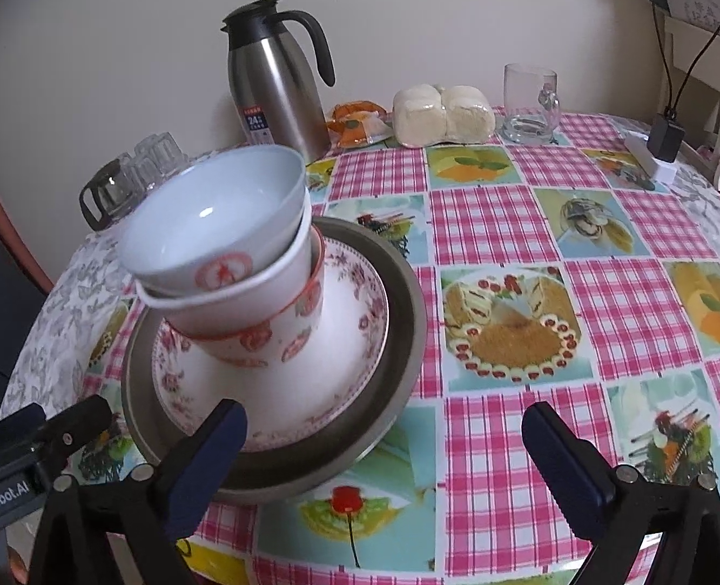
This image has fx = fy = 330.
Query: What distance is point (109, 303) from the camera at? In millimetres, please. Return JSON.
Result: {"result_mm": 380}
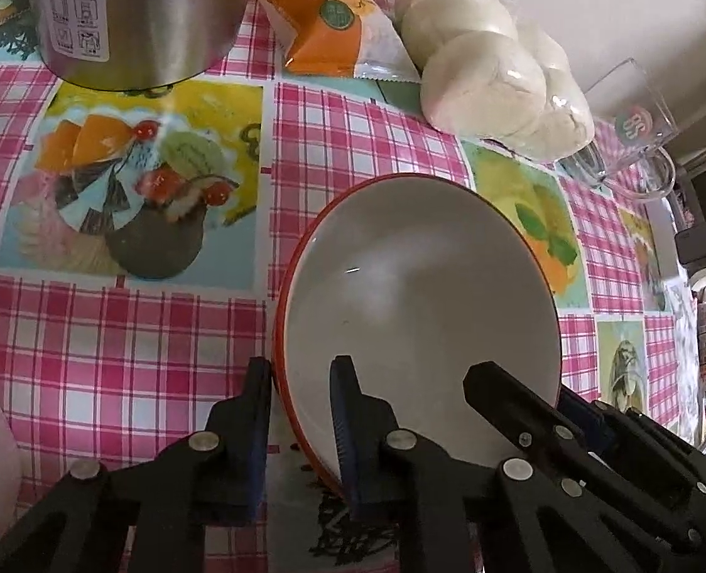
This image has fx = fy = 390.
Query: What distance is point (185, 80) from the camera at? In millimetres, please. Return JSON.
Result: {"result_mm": 168}
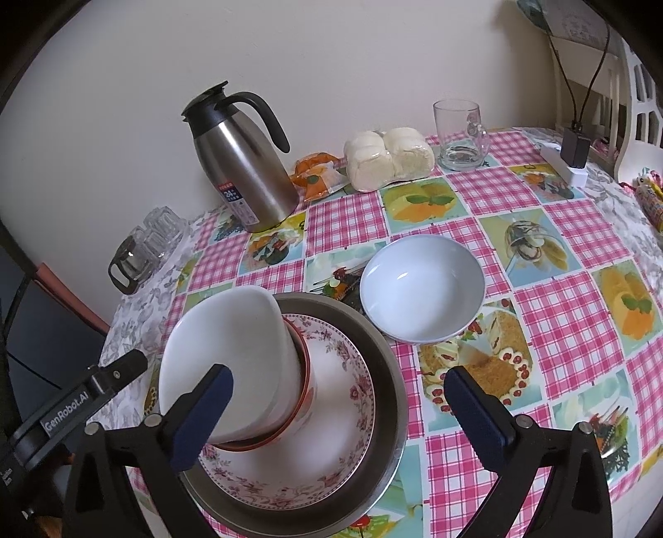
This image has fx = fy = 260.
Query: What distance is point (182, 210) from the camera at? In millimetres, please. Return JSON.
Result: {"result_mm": 617}
